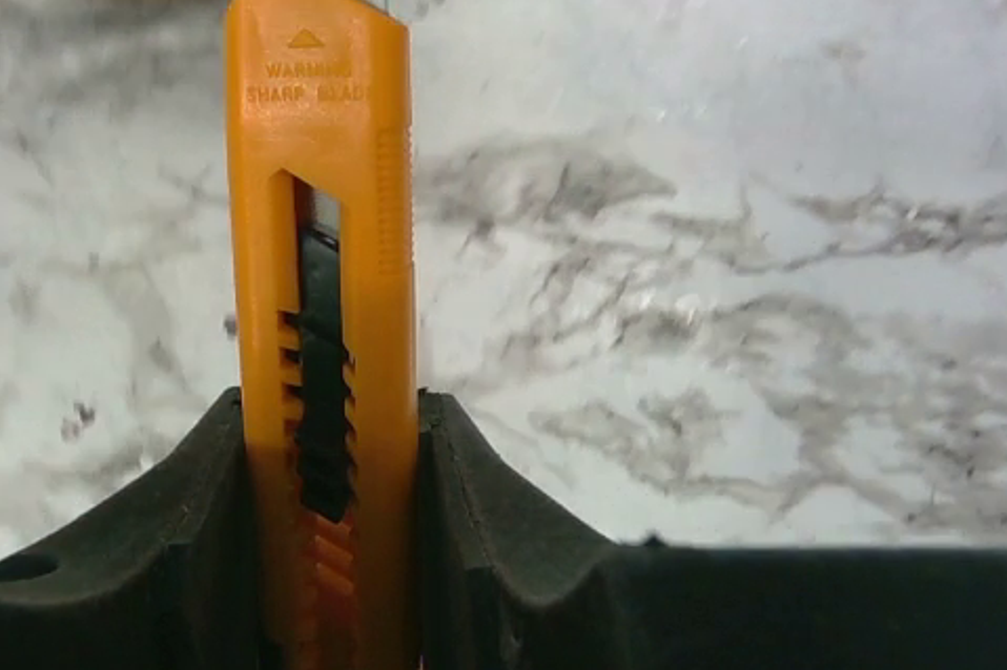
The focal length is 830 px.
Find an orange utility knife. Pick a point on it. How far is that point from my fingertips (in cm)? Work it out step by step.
Where the fingertips would meet: pixel (352, 408), depth ≈ 14.9 cm
Orange utility knife: pixel (320, 78), depth ≈ 9.6 cm
Ahead = object depth - fingertip depth = 9.6 - 14.9 = -5.3 cm
Right of the fingertips ≈ -0.2 cm
Down from the fingertips ≈ -4.5 cm
Distance = sqrt(ahead^2 + right^2 + down^2) = sqrt((-5.3)^2 + (-0.2)^2 + (-4.5)^2) = 7.0 cm
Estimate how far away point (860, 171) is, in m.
0.276
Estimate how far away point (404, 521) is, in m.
0.109
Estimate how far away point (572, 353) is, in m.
0.308
